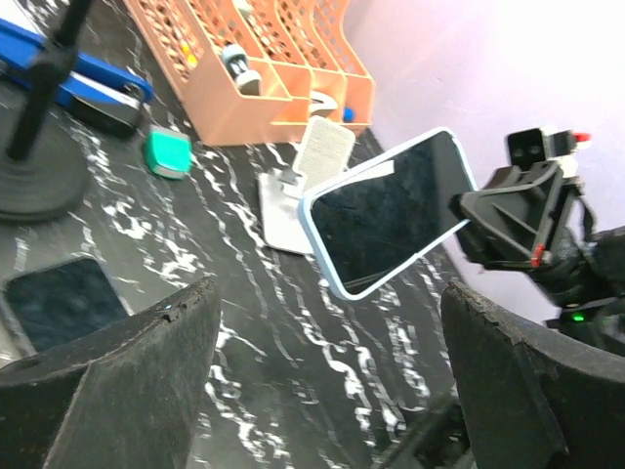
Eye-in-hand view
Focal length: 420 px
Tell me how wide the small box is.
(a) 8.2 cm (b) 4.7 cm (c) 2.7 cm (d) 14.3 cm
b
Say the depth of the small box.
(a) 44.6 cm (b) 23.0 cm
a
